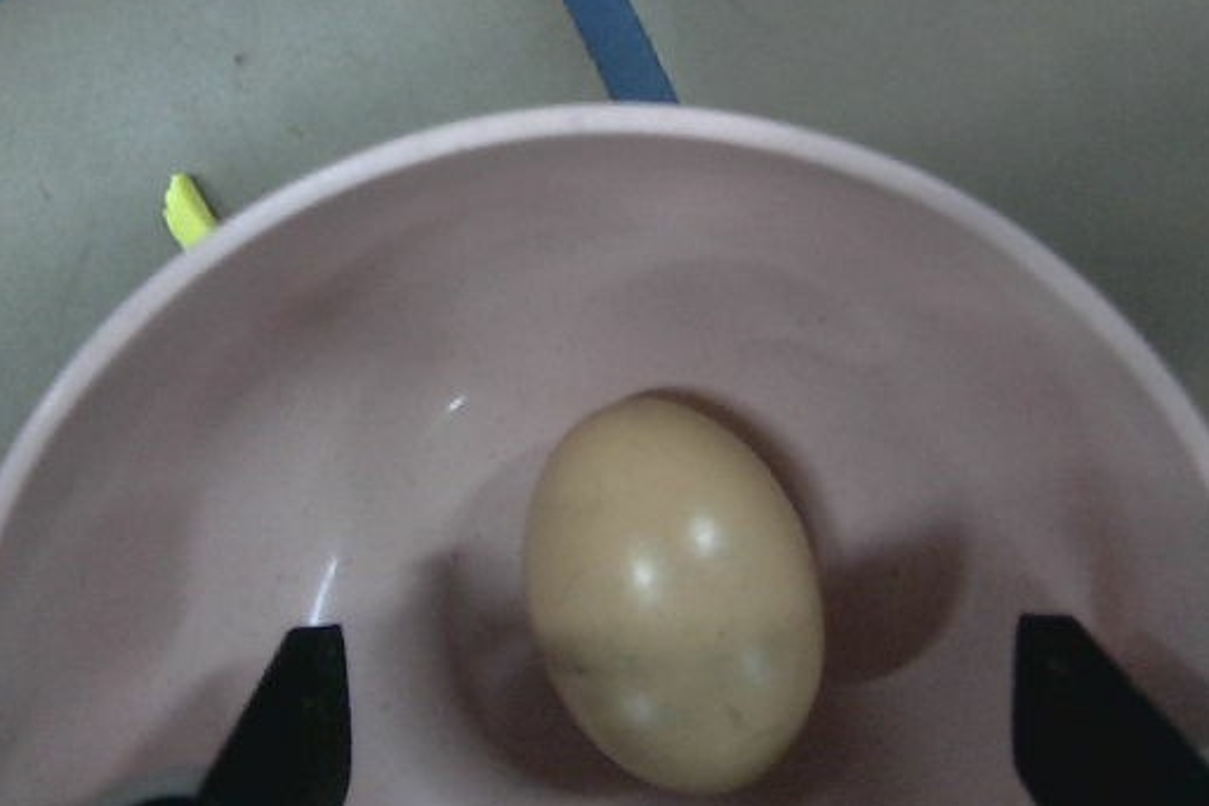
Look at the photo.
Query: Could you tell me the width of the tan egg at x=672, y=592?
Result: 0.054 metres
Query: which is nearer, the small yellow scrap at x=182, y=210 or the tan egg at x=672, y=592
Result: the tan egg
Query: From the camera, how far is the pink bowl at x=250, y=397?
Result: 0.155 metres
